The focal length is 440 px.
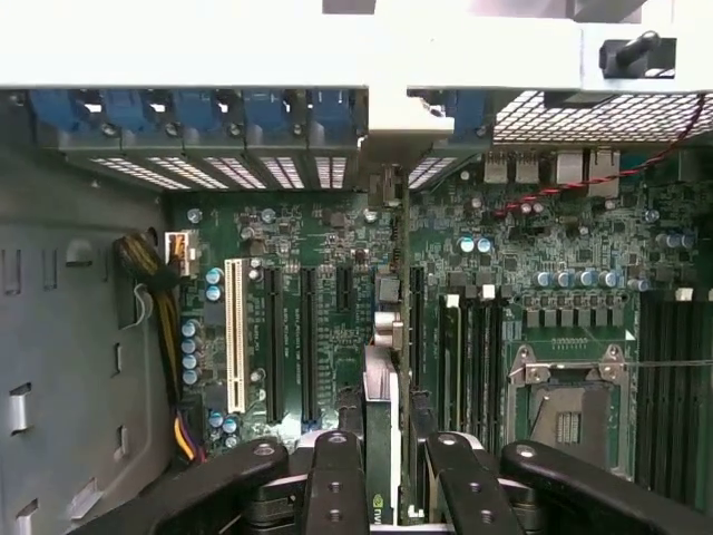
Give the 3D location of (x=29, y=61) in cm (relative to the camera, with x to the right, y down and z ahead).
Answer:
(-7.4, -4.8, 9.9)

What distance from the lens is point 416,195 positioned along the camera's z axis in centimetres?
25.6

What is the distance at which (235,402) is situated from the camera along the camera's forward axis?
0.243m

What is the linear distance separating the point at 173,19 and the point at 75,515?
174mm

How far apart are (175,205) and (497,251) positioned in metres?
0.189

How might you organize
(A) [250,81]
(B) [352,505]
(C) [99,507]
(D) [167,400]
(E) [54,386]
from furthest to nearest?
1. (D) [167,400]
2. (C) [99,507]
3. (E) [54,386]
4. (A) [250,81]
5. (B) [352,505]

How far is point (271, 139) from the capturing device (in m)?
0.144

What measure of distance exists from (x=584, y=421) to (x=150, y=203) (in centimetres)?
28.1

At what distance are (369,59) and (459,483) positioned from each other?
0.309ft

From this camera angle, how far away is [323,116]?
0.134 m

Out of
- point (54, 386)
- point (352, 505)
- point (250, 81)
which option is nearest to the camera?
point (352, 505)

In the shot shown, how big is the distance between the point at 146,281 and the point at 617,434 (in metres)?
0.282

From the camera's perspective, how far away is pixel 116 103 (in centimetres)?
12.8

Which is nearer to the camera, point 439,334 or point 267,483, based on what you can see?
point 267,483

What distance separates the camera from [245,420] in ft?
0.835

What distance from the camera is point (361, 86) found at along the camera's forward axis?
4.09 inches

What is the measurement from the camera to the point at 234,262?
0.239 metres

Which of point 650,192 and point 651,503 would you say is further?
point 650,192

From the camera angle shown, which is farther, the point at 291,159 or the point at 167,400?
the point at 167,400

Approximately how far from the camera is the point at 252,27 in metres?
0.099

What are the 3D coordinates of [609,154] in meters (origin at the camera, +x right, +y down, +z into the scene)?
(0.135, -0.063, 0.230)

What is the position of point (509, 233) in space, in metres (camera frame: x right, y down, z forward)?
(0.091, -0.023, 0.259)

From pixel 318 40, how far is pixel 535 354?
0.741 feet
